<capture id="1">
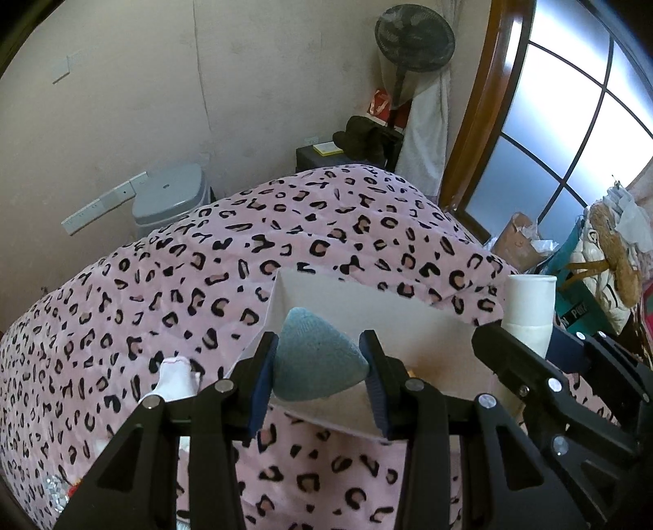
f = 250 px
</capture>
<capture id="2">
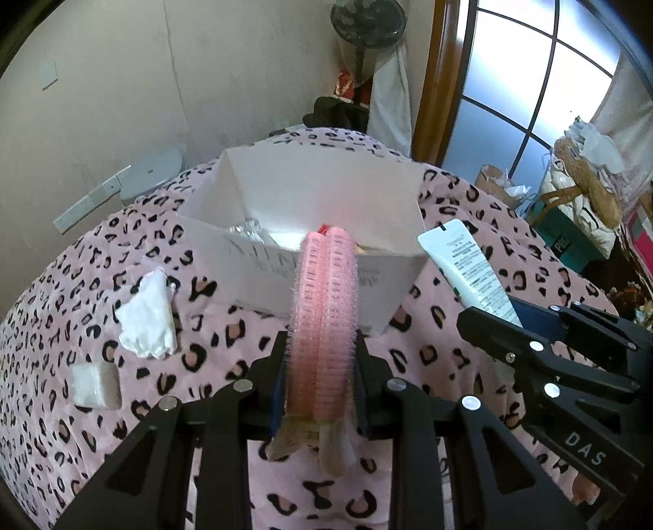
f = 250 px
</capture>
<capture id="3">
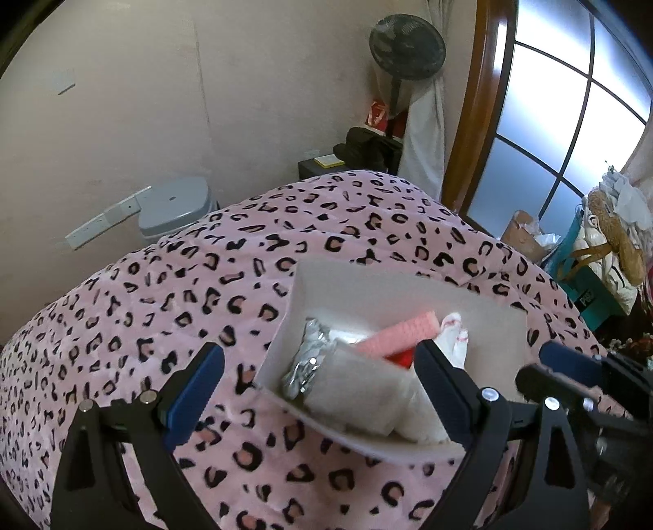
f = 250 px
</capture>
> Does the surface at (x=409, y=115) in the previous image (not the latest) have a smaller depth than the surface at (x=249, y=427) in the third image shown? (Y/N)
N
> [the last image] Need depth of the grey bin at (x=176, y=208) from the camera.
0.706 m
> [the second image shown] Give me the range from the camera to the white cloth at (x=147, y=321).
0.252 m
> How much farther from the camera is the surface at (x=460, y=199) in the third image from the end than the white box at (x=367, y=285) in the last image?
1.074 m
